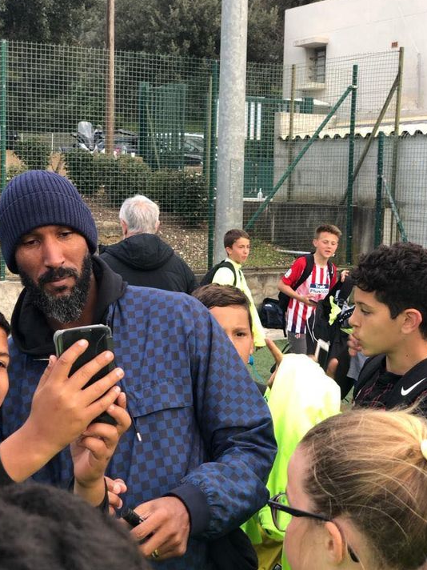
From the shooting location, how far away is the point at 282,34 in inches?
1200

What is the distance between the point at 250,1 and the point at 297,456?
104 feet

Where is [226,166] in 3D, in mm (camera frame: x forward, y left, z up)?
(8280, -147, 1327)

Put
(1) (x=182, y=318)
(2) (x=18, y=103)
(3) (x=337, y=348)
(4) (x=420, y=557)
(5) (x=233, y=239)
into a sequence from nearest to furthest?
(4) (x=420, y=557) < (1) (x=182, y=318) < (3) (x=337, y=348) < (5) (x=233, y=239) < (2) (x=18, y=103)

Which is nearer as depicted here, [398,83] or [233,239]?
[233,239]

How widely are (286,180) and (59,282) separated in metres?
9.98

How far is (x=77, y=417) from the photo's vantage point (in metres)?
1.35

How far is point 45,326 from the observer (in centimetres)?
206

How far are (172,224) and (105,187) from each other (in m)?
1.10

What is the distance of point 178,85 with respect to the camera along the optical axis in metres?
10.3

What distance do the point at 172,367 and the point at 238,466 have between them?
0.31 m

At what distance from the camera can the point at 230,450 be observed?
1.90 m

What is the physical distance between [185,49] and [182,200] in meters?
19.5

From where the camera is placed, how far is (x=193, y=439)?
195cm

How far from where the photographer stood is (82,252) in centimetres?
211

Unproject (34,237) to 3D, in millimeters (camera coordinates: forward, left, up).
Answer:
(2061, 497, 132)

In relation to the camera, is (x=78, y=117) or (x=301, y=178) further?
(x=301, y=178)

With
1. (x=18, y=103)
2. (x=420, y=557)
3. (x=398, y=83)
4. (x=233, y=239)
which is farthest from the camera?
(x=398, y=83)

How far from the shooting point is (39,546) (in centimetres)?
62

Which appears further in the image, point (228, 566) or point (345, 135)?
point (345, 135)

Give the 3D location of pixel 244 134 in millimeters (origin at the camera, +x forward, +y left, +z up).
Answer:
(8289, -344, 1686)

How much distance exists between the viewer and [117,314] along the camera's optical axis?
202cm

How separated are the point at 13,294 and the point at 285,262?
14.0ft
